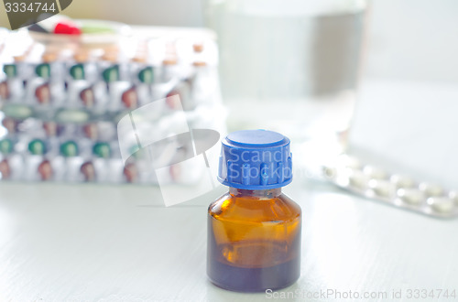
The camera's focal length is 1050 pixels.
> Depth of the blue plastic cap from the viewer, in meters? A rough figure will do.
about 0.33 m
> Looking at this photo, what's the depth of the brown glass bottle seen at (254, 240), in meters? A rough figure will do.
about 0.34 m
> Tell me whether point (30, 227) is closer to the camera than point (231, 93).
yep
